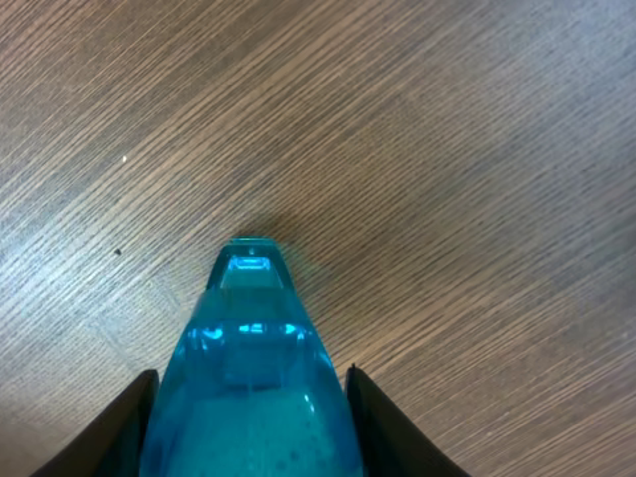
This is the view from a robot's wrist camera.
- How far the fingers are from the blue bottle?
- About 21 mm.
